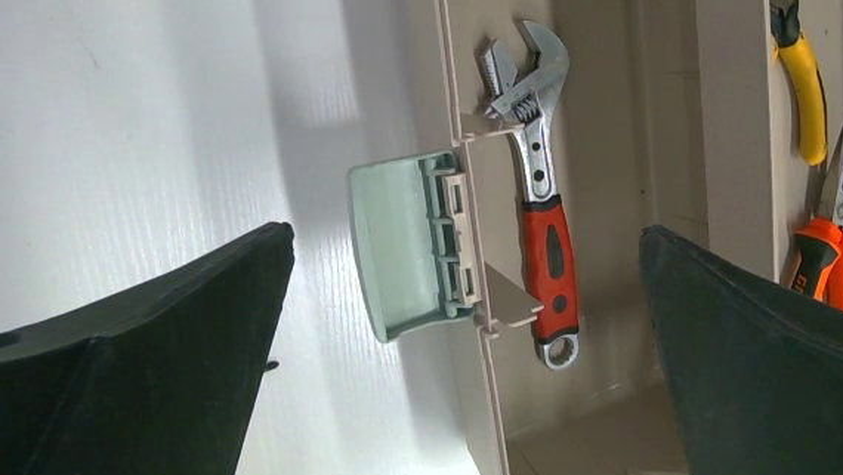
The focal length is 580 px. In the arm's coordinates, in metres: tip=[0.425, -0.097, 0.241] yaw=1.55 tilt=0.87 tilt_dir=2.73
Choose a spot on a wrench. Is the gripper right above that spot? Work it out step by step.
Wrench: at (533, 199)
Spot straight below the gripper: (350, 177)
Offset right in the image ≈ 0.145 m
Offset up in the image ≈ -0.031 m
Image right, in the arm's axes = (cos(yaw), sin(yaw)) = (cos(1.55), sin(1.55)) = (0.021, 1.000)
Image up, in the arm's axes = (-sin(yaw), cos(yaw)) = (-1.000, 0.021)
Move = offset right · image right + offset up · image up = 0.145 · (0.021, 1.000) + (-0.031) · (-1.000, 0.021) = (0.034, 0.144) m
New position = tip + move = (0.425, -0.097) + (0.034, 0.144) = (0.459, 0.047) m
Distance to move = √(0.034² + 0.144²) = 0.148 m
Lined up (within 0.02 m)? 0.148 ≥ 0.02, so no
